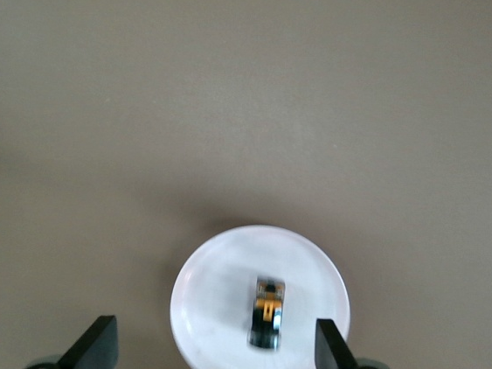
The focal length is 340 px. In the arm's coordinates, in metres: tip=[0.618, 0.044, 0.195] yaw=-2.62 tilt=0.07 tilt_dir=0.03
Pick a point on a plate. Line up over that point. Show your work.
Plate: at (213, 295)
Going straight down, the gripper lands at: (240, 246)
Gap right in the image: about -0.029 m
Gap up in the image: about -0.054 m
Image right, in the arm's axes = (cos(yaw), sin(yaw)) = (cos(-2.62), sin(-2.62)) = (-0.867, -0.498)
Image up, in the arm's axes = (-sin(yaw), cos(yaw)) = (0.498, -0.867)
Move = gap right * image right + gap up * image up = -0.029 * (-0.867, -0.498) + (-0.054) * (0.498, -0.867) = (-0.002, 0.061) m
Target = tip + move = (0.618, 0.044) + (-0.002, 0.061) = (0.616, 0.105) m
Length of the move = sqrt((-0.002)^2 + 0.061^2) = 0.061 m
Lined up before the move (within 0.02 m)? 0.061 >= 0.02, so no
